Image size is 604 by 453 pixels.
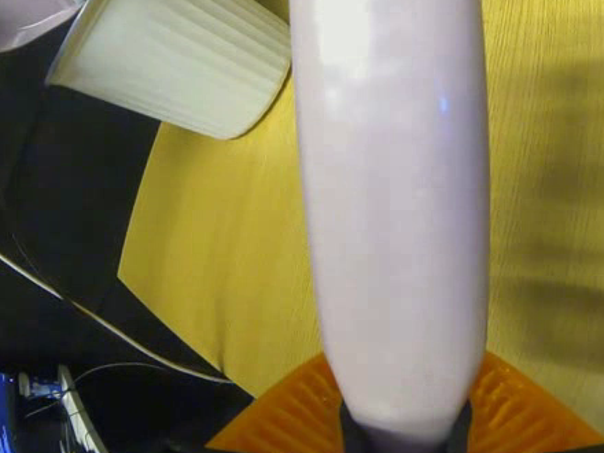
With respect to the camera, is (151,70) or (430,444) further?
(151,70)

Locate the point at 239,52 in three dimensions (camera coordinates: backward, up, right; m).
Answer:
(-0.424, 0.201, -0.072)

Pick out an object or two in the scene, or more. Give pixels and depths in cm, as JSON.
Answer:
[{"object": "bin", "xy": [176, 33], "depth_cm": 38.6}, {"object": "pale pink broom", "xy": [390, 129], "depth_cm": 7.2}]

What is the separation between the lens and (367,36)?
0.068 m

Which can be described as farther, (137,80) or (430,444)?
(137,80)

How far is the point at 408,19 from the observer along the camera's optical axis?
0.215ft

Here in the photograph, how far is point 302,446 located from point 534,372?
6.98 inches

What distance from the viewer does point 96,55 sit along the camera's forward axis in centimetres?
37.3

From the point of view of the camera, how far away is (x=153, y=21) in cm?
37.0

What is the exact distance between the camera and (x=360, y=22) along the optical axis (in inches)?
2.66

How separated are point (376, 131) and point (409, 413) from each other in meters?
0.071

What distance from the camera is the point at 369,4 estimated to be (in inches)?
2.59

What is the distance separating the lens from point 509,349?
0.220m

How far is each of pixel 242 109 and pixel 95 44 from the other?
0.183 meters

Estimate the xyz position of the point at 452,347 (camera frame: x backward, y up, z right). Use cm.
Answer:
(-8.6, -3.0, 3.0)

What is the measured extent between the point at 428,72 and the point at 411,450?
0.098 metres

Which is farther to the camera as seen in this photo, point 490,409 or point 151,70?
point 151,70

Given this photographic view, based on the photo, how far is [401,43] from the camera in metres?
0.067
